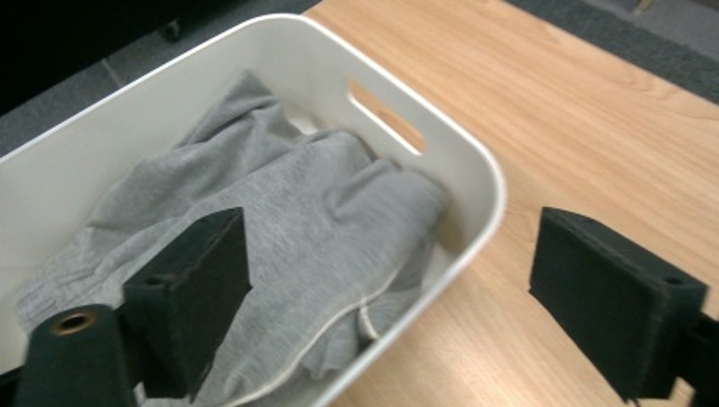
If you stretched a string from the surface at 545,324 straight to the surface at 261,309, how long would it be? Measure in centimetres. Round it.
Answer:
~17 centimetres
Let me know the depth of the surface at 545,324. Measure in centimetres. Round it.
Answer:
~22 centimetres
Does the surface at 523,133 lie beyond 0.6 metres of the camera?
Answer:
No
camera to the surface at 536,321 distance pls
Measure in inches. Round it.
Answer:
~9 inches
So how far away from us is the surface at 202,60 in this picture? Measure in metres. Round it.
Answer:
~0.23 metres
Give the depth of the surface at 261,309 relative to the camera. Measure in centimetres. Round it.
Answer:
~19 centimetres
